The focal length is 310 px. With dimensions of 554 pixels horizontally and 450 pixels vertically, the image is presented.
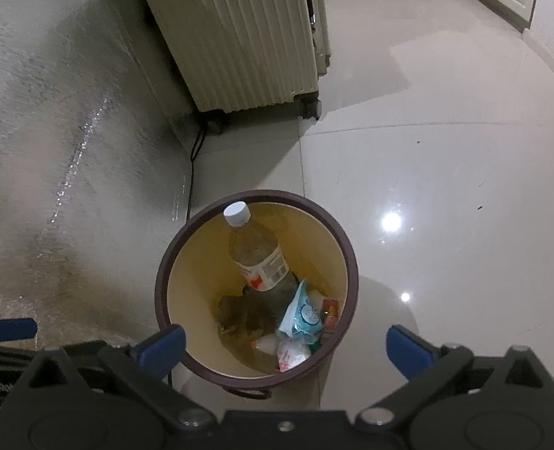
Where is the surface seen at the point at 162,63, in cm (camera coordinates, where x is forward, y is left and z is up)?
(65.6, 28.4, 40.3)

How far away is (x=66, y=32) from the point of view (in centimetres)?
32.5

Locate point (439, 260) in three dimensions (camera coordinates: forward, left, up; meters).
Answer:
(0.574, -0.332, -0.067)

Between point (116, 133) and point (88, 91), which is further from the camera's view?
point (116, 133)

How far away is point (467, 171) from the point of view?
26.18 inches

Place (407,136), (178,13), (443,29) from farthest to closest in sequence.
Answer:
(443,29)
(407,136)
(178,13)

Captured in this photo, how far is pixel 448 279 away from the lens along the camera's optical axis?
55.0 centimetres

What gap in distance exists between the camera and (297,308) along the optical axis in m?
0.442

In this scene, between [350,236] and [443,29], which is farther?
[443,29]

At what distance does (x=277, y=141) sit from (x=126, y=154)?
432mm

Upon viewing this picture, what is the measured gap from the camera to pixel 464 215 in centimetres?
60.9

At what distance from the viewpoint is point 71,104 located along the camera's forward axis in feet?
1.182

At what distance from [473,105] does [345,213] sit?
59.0 cm

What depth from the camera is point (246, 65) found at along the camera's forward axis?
710 mm

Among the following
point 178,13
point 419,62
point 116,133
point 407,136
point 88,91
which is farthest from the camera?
point 419,62

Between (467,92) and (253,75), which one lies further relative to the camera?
(467,92)

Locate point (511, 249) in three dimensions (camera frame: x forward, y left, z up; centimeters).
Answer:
(54.3, -51.5, -4.3)

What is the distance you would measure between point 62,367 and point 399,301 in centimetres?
58.1

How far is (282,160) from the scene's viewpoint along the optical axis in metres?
0.790

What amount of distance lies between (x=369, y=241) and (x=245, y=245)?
313mm

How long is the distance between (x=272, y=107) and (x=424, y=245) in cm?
60.1

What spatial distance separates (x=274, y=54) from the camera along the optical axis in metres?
0.683

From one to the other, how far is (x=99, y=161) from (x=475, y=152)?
0.847 m
